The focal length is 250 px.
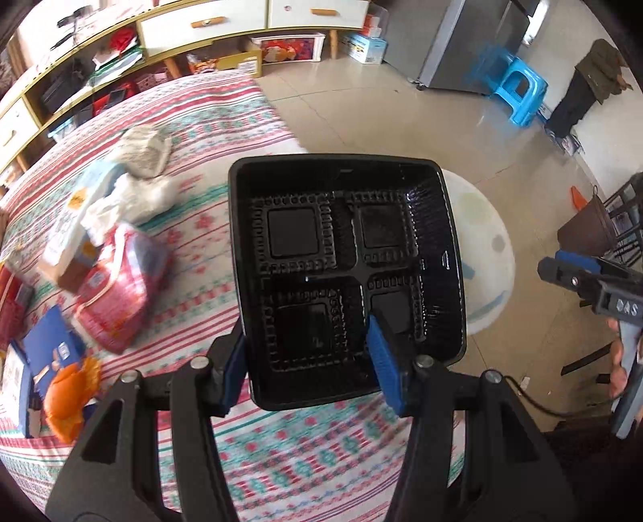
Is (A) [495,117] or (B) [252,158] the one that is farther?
(A) [495,117]

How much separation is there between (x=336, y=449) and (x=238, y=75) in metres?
0.445

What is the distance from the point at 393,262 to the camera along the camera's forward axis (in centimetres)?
13.2

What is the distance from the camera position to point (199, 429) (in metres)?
0.047

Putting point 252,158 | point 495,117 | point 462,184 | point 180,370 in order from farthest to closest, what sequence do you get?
point 495,117, point 462,184, point 252,158, point 180,370

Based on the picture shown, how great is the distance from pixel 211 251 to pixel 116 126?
0.841 ft

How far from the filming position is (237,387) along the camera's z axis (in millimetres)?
77

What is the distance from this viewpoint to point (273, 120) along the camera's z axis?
9.63 inches

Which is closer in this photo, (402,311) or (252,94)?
(402,311)

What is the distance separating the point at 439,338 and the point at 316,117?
30.64 inches

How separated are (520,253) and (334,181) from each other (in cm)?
85.4

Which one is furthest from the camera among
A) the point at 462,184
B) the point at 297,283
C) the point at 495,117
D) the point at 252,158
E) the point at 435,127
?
the point at 495,117

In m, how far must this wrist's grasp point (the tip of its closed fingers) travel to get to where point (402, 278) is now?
0.056

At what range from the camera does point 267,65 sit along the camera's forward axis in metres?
0.873

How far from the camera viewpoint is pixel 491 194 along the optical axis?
0.698 metres

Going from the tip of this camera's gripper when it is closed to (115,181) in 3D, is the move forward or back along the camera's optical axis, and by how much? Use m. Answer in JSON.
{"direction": "forward", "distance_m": 0.025}

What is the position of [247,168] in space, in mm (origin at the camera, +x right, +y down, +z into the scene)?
(-29, -38, 105)

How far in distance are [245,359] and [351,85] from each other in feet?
3.554

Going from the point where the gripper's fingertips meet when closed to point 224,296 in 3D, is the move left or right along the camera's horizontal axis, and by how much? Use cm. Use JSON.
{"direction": "left", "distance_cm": 5.8}

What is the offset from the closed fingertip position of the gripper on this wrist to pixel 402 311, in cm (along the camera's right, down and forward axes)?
(5.3, -0.1, 0.1)

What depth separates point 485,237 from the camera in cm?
25.6

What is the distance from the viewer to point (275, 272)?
0.122 metres

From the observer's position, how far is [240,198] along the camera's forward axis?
10.7cm

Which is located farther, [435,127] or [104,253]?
[435,127]

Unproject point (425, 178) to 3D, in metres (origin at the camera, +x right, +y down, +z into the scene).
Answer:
(0.065, -0.043, 0.126)

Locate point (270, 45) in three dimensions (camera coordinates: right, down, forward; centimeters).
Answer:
(-17.4, -90.2, 78.0)

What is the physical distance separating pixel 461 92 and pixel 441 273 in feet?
5.299
